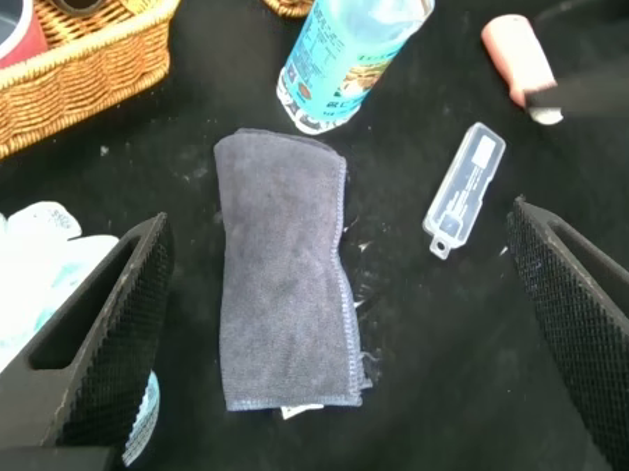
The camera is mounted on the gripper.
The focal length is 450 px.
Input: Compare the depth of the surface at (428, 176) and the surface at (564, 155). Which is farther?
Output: the surface at (564, 155)
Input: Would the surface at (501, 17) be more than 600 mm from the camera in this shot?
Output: no
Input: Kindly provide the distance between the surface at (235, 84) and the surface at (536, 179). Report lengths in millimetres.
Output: about 289 mm
